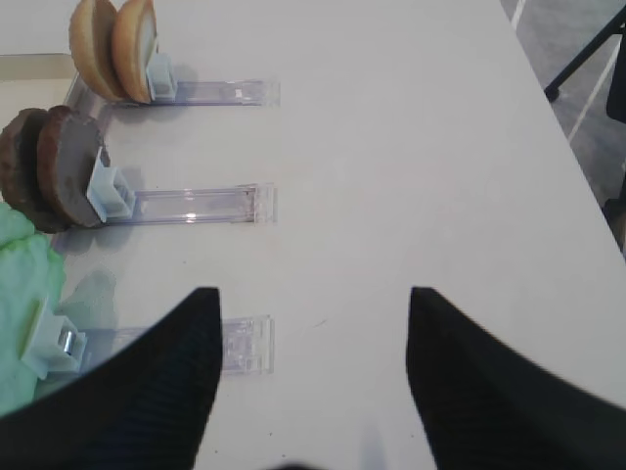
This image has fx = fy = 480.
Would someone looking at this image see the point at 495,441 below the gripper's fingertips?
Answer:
Yes.
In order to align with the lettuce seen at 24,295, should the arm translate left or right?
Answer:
Left, as far as I can tell.
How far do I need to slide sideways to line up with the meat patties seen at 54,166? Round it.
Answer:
17 centimetres to the left, approximately.
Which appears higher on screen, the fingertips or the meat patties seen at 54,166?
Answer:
The meat patties seen at 54,166 is higher in the picture.
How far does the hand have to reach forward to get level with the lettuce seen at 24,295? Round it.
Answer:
15 centimetres more.
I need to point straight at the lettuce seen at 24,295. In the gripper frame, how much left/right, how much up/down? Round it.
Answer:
The gripper should go 17 centimetres to the left and 8 centimetres down.
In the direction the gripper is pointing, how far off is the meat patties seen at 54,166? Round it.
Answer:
21 centimetres more.
